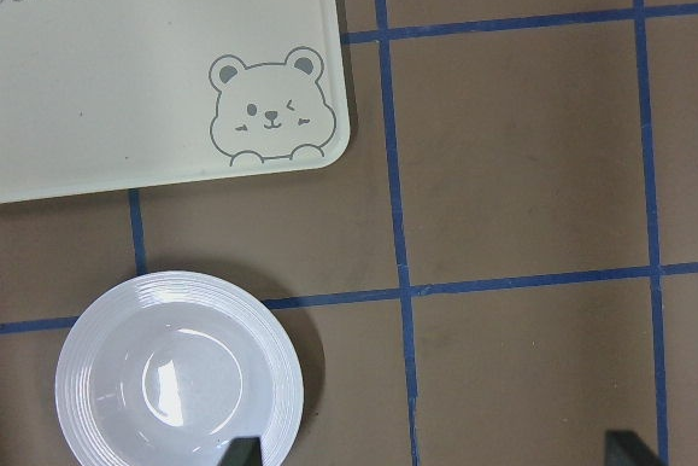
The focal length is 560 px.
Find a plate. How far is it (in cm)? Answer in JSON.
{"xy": [179, 389], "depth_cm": 53.1}
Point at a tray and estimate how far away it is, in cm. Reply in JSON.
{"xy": [144, 75], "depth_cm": 51.4}
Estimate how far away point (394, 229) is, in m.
0.528
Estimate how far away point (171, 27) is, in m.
0.511
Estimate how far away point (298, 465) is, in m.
0.544
